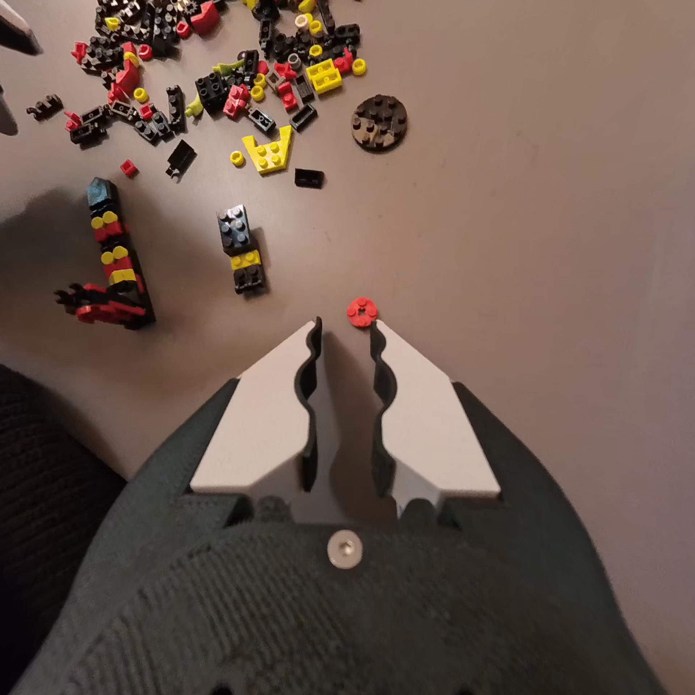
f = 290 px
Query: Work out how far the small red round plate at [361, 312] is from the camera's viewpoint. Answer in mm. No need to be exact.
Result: 159
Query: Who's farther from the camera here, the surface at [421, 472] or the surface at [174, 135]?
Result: surface at [174, 135]
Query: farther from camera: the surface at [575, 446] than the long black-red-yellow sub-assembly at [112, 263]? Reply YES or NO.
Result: NO
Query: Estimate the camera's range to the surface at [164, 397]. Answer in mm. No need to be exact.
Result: 170
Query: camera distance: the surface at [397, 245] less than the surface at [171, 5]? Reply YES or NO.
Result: YES
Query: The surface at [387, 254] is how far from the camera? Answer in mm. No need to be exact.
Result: 160
